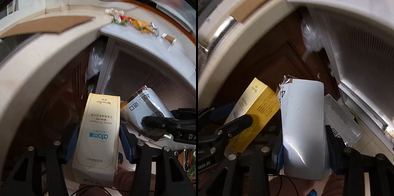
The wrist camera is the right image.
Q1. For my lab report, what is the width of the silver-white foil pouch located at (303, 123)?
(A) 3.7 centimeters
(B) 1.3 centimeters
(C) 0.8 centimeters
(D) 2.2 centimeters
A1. (A) 3.7 centimeters

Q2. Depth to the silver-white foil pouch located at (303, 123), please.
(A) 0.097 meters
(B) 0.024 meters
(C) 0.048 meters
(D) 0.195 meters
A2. (A) 0.097 meters

